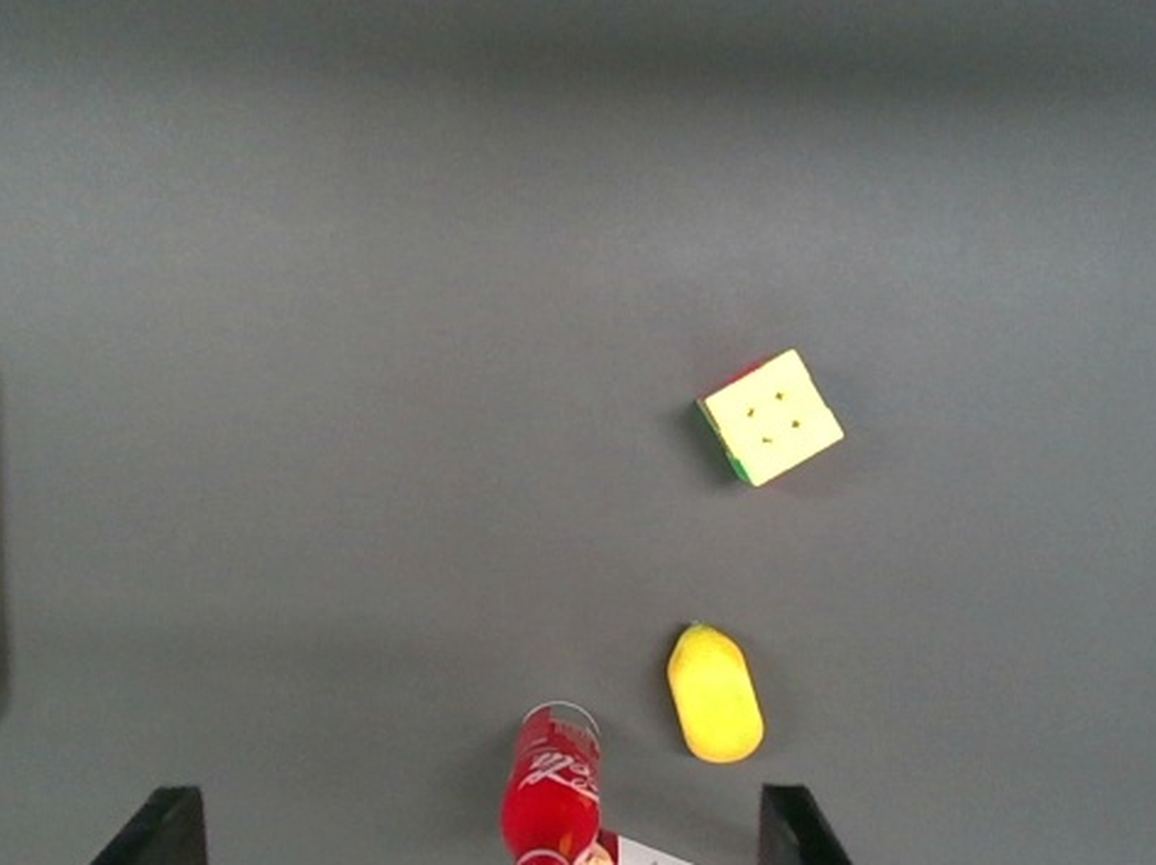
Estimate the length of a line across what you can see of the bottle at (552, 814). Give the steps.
True size ≈ 4.8 cm
Edges: (502, 814), (597, 814)
Apparent size = 597 − 502 = 95 px
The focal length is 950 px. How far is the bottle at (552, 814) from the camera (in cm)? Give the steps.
Depth = focal length × true size / apparent size = 950 × 4.8 / 95 = 48.0 cm
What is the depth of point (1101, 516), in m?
0.57
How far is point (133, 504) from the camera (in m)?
0.60
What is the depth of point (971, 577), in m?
0.57
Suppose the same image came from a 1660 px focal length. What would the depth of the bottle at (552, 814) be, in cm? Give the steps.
Depth = focal length × true size / apparent size = 1660 × 4.8 / 95 = 83.9 cm
